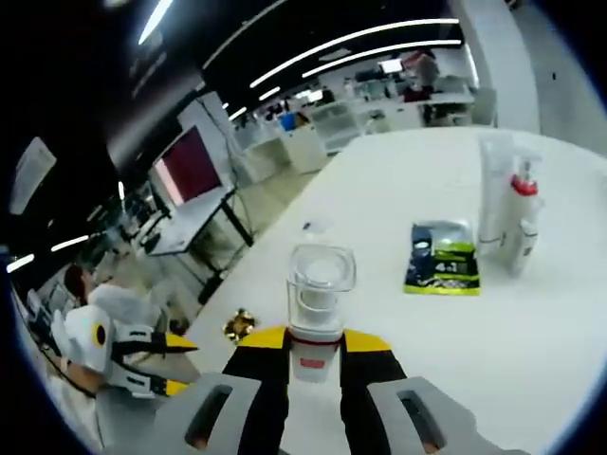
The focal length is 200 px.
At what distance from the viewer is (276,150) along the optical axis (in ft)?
10.819

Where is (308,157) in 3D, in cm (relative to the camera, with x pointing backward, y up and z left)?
(-268.3, 111.6, 10.2)

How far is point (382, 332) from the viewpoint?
9.09 inches

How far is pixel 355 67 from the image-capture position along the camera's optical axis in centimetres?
342.3

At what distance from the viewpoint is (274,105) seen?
419.0 centimetres

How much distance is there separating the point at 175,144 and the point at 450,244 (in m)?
0.778

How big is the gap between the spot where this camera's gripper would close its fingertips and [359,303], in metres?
0.166

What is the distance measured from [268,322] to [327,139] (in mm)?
1907

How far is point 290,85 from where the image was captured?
394.4 cm

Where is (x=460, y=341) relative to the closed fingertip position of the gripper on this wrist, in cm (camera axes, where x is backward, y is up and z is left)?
(-4.4, -7.1, -16.3)

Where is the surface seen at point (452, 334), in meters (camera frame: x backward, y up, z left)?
(-0.185, -0.120, -0.169)

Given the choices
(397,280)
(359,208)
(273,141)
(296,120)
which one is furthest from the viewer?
(273,141)

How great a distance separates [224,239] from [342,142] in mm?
1543

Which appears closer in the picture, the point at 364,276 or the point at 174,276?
the point at 364,276

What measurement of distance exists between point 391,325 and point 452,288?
10.2 cm

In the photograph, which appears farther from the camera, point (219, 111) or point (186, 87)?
point (219, 111)

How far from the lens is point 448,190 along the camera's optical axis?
1.276ft

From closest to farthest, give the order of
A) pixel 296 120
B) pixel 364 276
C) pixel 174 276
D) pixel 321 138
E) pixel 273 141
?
1. pixel 364 276
2. pixel 174 276
3. pixel 321 138
4. pixel 296 120
5. pixel 273 141

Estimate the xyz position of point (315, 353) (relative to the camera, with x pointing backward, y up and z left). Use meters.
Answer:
(-0.095, -0.062, 0.000)

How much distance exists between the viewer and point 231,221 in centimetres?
77.5

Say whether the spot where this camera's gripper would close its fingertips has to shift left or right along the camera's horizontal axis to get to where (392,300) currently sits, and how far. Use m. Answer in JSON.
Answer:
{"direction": "right", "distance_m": 0.096}

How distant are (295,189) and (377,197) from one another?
7.567 ft

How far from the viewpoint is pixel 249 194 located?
10.842ft

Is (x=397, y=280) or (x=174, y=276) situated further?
(x=174, y=276)

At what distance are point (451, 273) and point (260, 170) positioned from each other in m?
3.577

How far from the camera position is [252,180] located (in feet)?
11.571

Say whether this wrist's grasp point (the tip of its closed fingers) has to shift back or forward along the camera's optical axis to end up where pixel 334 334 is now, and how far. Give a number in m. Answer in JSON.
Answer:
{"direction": "back", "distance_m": 0.040}
